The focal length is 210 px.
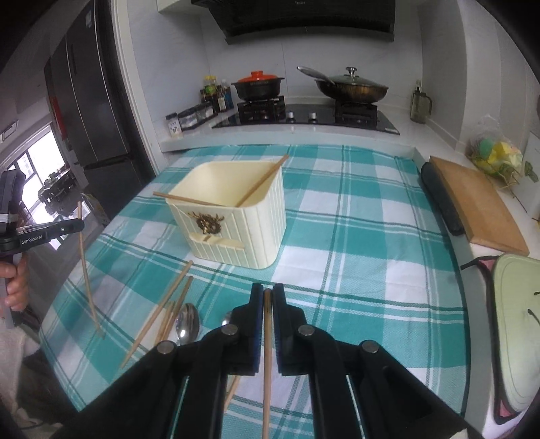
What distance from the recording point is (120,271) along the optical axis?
35.5 cm

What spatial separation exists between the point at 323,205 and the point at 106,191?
4.900ft

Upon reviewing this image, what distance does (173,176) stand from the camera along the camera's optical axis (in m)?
0.623

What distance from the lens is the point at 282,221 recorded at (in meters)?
0.348

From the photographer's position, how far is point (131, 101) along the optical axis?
1.930 ft

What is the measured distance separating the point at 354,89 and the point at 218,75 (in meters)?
0.869

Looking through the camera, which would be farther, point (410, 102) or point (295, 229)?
point (410, 102)

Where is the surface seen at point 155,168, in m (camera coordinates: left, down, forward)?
(0.514, -0.303, 0.832)

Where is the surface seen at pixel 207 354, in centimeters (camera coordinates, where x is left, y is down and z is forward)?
(1.9, 4.0, 5.8)

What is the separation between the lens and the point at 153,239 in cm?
41.1

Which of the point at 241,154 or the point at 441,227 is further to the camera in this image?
the point at 241,154

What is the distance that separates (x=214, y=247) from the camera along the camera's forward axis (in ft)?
1.038

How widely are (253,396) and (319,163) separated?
0.555 meters

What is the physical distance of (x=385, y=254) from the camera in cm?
30.9

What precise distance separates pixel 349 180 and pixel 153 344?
0.534 meters

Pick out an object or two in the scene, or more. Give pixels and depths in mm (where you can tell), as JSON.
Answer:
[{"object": "wooden board", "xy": [473, 206]}, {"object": "dark roll", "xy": [439, 199], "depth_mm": 335}, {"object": "cream utensil holder", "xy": [236, 220], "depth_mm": 256}]

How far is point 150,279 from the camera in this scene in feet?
1.100

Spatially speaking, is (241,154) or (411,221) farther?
(241,154)
